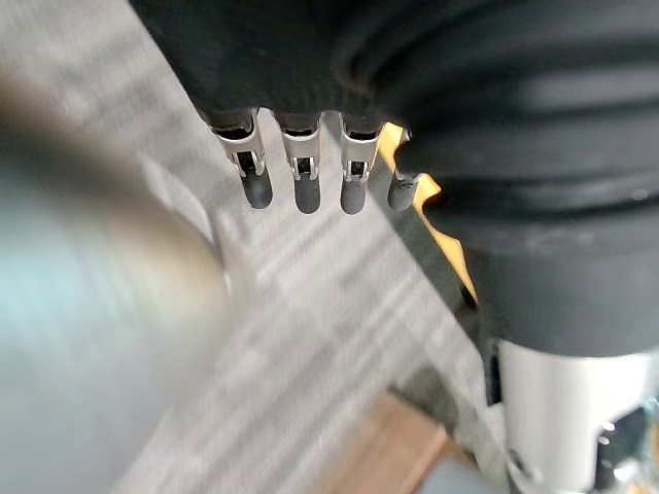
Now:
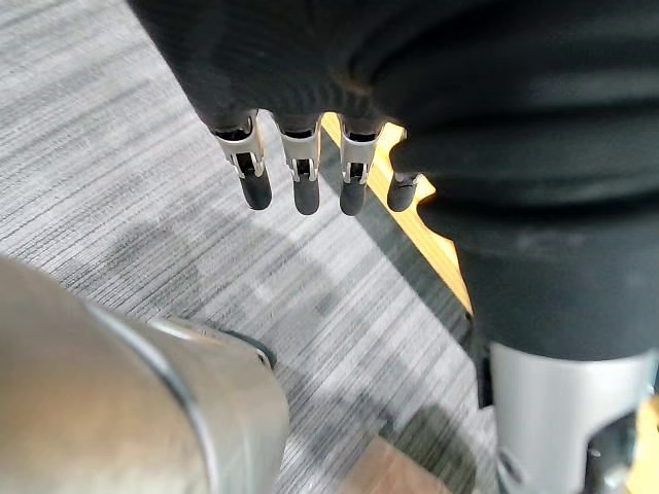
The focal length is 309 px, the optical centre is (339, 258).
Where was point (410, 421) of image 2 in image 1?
[411, 379]
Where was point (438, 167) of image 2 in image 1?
on the gripper
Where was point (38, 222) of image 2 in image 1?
hidden
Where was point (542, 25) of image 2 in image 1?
on the gripper
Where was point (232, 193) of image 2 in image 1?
hidden
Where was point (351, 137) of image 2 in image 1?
on the gripper
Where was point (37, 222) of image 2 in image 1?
hidden
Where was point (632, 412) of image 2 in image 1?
on the gripper
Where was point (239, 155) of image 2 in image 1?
on the gripper
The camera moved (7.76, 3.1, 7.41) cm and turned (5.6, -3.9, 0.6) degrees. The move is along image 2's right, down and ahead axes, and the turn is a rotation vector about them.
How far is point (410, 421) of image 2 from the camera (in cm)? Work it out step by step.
Match in image 1: (411, 379)
Lens distortion: small
With the camera's turn undone = (411, 379) rotated by (-5.6, 3.9, -0.6) degrees = (439, 417)
Disparity in x = 439 - 410 = 29 px
Pixels from centre = 439 - 339 = 100 px
Depth = (focal length · move right - pixels from centre · move ahead) / disparity = (309 · 7.76 - 100 · 7.41) / 29 = (2397.84 - 741) / 29 = 1656.84 / 29 = 57.1 cm
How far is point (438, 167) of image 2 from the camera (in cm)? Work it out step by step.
Match in image 1: it moves with the camera, so can't triangulate
Estimated depth ≈ 6.1 cm
